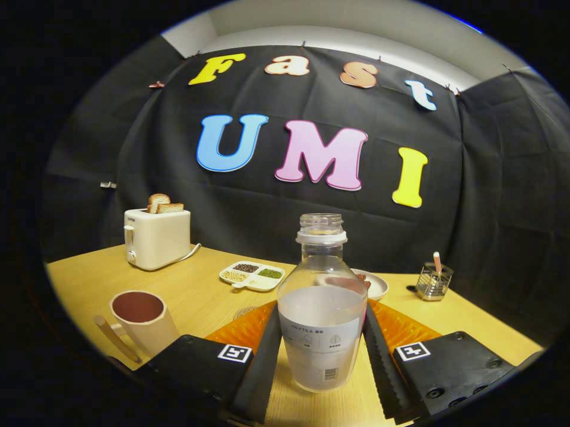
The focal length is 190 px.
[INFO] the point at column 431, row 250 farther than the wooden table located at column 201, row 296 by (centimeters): 36.3
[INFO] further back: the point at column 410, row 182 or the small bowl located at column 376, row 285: point at column 410, row 182
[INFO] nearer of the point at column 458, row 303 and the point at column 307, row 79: point at column 458, row 303
